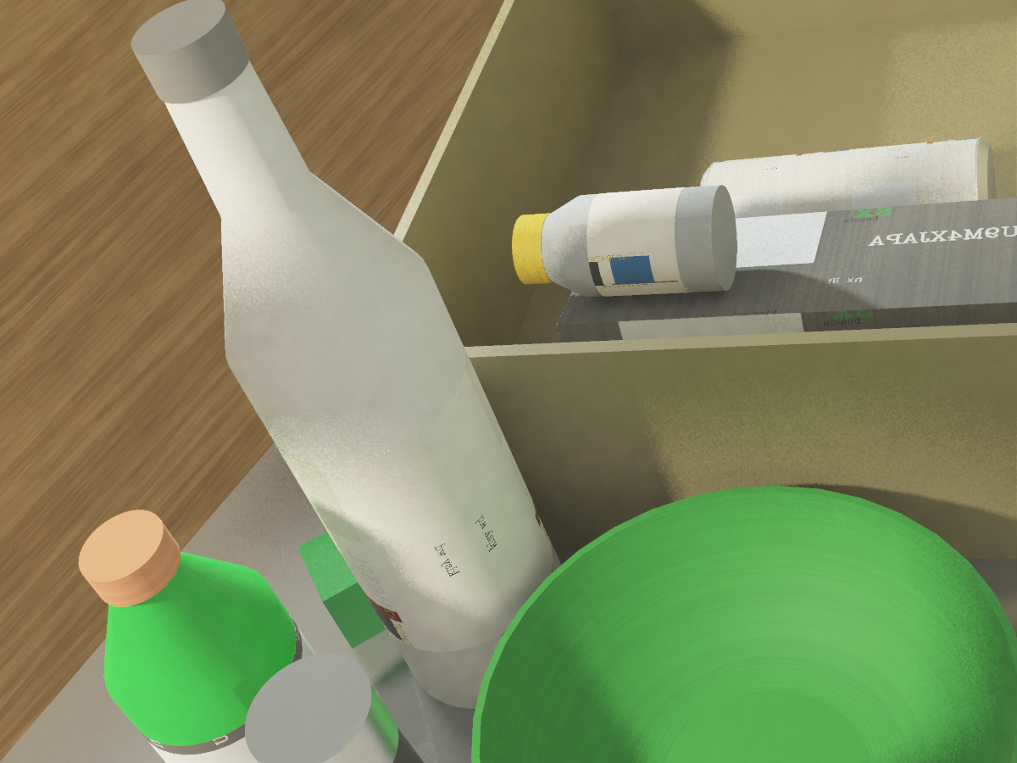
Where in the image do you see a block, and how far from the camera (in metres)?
(340, 590), 0.624 metres

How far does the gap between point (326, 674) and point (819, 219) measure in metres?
0.380

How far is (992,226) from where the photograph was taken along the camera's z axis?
599mm

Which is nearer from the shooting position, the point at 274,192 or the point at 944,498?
the point at 274,192

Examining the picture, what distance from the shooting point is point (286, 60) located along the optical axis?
3.248 feet

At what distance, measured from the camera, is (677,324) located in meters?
0.607

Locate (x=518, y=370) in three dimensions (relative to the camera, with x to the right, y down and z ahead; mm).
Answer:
(4, -4, 569)

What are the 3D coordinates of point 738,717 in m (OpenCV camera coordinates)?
(0.087, 0.127, 0.556)

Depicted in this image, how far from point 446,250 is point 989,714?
31.8 centimetres

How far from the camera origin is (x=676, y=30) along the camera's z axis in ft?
2.964

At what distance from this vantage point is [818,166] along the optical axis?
0.695 m

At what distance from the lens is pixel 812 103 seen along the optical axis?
0.824 metres

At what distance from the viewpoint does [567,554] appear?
0.646 m

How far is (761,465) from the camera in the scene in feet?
1.879

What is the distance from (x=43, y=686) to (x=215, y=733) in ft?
1.570

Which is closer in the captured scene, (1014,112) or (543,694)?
(543,694)

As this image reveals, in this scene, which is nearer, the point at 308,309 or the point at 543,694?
the point at 308,309

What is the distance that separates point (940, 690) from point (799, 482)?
9.6 centimetres
